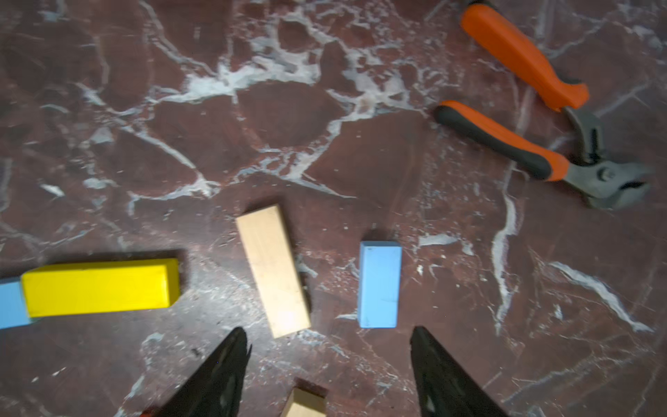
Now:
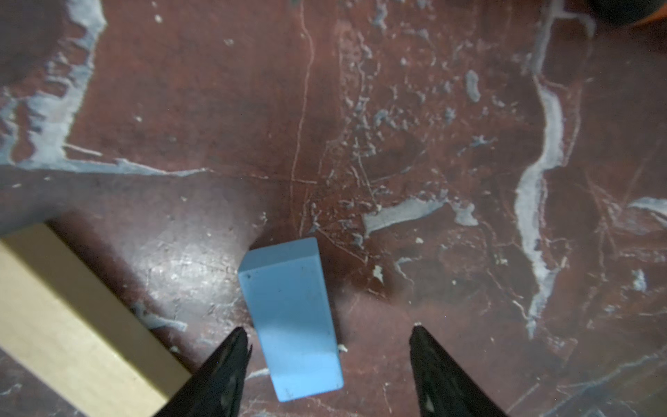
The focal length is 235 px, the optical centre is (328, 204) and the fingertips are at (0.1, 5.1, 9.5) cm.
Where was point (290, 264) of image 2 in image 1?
[388, 248]
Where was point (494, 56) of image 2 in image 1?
[486, 178]
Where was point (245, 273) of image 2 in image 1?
[367, 247]
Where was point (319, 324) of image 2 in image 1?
[393, 285]
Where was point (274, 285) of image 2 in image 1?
[379, 257]
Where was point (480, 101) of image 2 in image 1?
[479, 196]
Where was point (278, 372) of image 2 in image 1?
[366, 306]
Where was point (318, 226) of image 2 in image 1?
[397, 236]
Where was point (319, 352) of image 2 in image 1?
[389, 300]
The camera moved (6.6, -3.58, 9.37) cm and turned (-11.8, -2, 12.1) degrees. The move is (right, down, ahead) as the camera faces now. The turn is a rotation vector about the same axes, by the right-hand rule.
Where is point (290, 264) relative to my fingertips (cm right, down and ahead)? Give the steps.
In image 1: (388, 248)
Lens distortion: small
Corrected for the turn = (388, 248) rotated by (11.8, 2, -12.1) degrees = (399, 185)
Shift in x = 399 - 290 = 109 px
Pixels from centre = 399 - 328 = 71 px
Depth = (focal length * move right - pixels from centre * move ahead) / shift = (235 * 6.6 - 71 * 9.37) / 109 = (1551 - 665.27) / 109 = 885.73 / 109 = 8.1 cm
Right of the camera: about -1.3 cm
Down from the camera: about 1.9 cm
From the fingertips = (right, down, depth) - fingertips = (-1.3, 1.9, 8.1) - (0.1, 5.1, 9.5) = (-1.4, -3.2, -1.4) cm
Between the fingers? no
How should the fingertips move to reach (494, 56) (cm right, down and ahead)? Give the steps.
In image 1: (486, 178)
Lens distortion: small, but non-square pixels can throw off triangulation
Depth: about 8.2 cm
Right of the camera: about 5.8 cm
Down from the camera: about -4.9 cm
From the fingertips = (right, down, depth) - fingertips = (5.8, -4.9, 8.2) - (0.1, 5.1, 9.5) = (5.7, -10.0, -1.3) cm
Between the fingers? no
